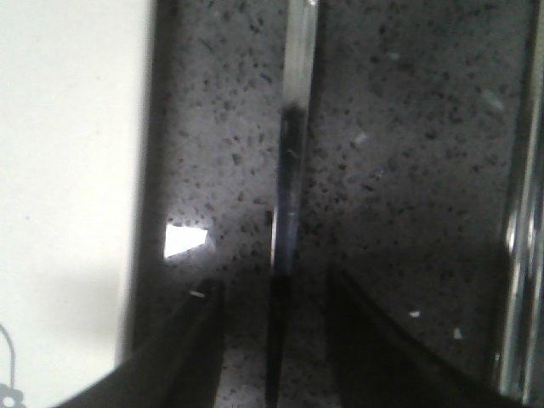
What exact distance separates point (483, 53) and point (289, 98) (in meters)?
0.055

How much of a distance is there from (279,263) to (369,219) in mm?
30

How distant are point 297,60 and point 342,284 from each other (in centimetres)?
6.3

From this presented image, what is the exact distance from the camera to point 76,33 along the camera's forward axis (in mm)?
120

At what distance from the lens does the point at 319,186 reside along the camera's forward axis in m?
0.123

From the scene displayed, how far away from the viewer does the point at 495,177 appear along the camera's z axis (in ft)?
0.396

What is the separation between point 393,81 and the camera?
0.119 metres

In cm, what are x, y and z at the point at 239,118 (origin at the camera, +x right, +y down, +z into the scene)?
(-0.9, -2.2, 12.2)

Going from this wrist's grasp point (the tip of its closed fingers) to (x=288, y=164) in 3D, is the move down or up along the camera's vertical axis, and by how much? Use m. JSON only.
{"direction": "up", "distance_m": 0.041}

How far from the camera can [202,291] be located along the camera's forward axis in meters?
0.105

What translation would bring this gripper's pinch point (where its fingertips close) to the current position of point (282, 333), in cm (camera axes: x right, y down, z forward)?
(0.1, 1.0, 1.1)

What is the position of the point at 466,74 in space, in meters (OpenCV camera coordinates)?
(0.055, -0.034, 0.118)

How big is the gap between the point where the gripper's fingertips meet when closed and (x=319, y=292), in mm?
16

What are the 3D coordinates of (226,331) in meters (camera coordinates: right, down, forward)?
(-0.013, 0.042, 0.128)

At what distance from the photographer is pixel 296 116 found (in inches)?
4.74

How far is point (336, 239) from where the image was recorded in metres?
0.124

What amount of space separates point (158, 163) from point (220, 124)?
22 millimetres

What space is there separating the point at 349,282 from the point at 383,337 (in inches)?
1.07

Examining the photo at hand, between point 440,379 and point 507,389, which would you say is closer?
point 440,379

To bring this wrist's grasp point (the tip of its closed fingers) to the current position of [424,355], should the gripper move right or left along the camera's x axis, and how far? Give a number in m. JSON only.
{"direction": "right", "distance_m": 0.024}

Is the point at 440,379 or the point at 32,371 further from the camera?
the point at 32,371

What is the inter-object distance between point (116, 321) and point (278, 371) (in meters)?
0.051

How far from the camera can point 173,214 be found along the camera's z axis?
4.93 inches

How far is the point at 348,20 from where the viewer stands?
0.118 meters
